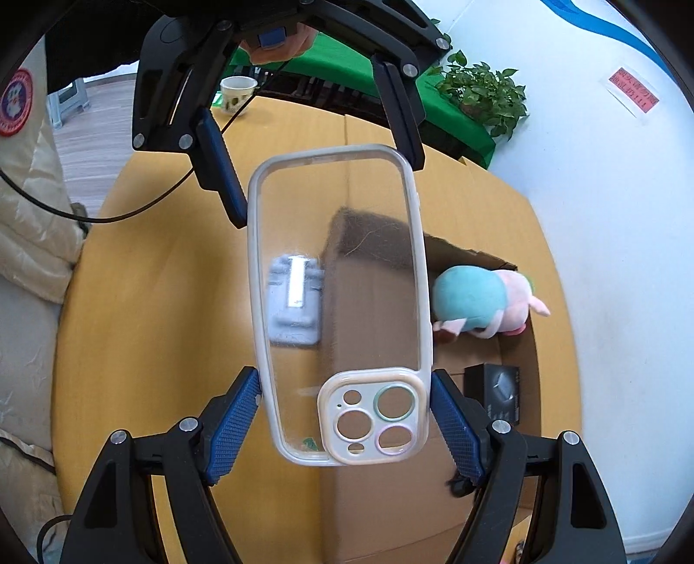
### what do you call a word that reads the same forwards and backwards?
it's called a palindrome.

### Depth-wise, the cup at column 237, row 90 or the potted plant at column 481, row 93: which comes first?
The cup

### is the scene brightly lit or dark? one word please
bright

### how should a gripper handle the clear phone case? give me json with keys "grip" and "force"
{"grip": "hold it by the opposite side edges", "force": "gentle, so the frame doesn't bend"}

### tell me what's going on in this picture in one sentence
black gripper fingers hold up a clear phone case with a pale frame over a wooden table, with a cardboard box holding a plush toy and a small black box behind it.

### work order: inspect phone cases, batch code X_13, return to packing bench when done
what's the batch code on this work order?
batch code X_13

